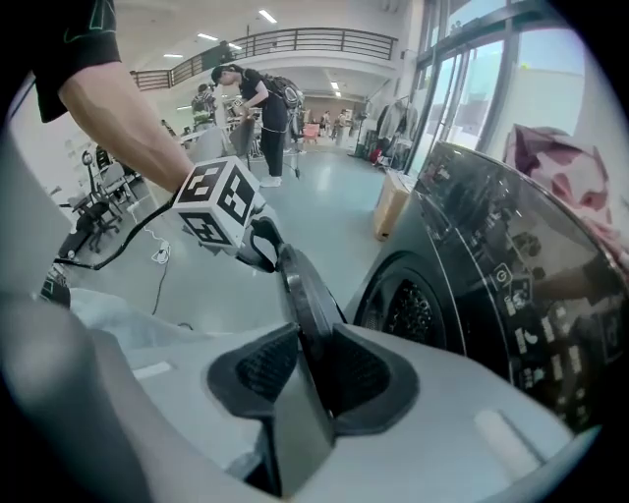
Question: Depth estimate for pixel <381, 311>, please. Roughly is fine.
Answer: Around 0.4 metres.

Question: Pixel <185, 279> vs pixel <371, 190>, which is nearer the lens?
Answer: That's pixel <185, 279>.

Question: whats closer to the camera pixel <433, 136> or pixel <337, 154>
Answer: I'd say pixel <433, 136>.

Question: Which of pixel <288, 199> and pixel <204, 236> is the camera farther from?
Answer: Pixel <288, 199> is deeper.

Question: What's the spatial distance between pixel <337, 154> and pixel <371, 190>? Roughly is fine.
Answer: 2.0 metres

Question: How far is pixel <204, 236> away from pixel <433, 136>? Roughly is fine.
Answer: 2.9 metres or so.

